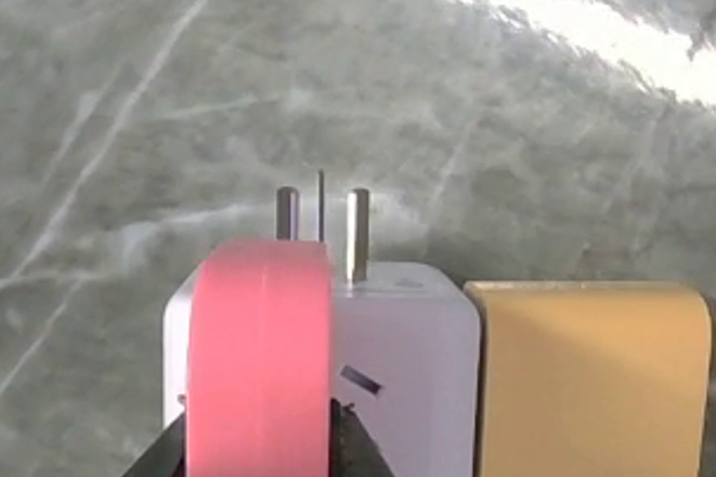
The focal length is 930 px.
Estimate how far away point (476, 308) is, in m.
0.187
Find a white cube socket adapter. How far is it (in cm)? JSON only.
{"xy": [407, 334], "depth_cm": 17.3}
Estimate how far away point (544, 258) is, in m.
0.212
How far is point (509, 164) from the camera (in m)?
0.214
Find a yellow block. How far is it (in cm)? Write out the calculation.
Position in the image: (596, 369)
Opposite edges: (483, 393), (705, 393)
Span in the image = 705 - 483 = 222 px
Actual span: about 4.2 cm
Depth = focal length * actual span / span in the image = 930 * 4.2 / 222 = 17.6 cm
